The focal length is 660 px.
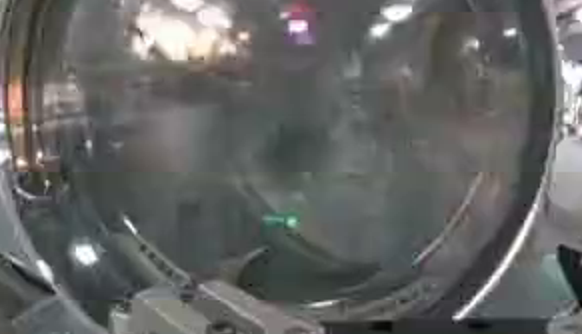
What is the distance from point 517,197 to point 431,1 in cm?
17.7

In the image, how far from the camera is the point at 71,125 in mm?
601

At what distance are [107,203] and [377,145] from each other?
24.1 cm

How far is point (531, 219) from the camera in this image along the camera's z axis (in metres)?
0.511

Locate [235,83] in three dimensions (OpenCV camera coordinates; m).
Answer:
(-0.047, -0.074, 0.587)

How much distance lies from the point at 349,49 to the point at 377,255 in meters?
0.178

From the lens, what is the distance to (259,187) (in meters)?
0.597

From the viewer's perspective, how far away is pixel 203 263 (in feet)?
2.011

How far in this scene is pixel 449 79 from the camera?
542mm

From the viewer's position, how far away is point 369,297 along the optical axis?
22.35 inches

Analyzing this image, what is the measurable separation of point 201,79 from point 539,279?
0.329m

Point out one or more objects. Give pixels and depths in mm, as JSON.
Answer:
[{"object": "door", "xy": [283, 55], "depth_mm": 573}]

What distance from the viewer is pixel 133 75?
1.948ft

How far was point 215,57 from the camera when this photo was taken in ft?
1.912

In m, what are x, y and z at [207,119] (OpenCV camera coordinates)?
(-0.072, -0.043, 0.597)
